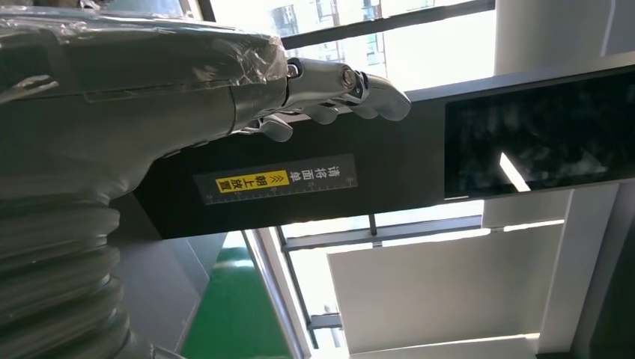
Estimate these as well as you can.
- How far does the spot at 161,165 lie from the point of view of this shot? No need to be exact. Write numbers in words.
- Four hundred thirty-five millimetres
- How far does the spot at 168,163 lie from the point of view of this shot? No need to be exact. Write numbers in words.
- Four hundred thirty-two millimetres
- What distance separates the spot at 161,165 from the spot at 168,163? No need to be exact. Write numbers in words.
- Eleven millimetres
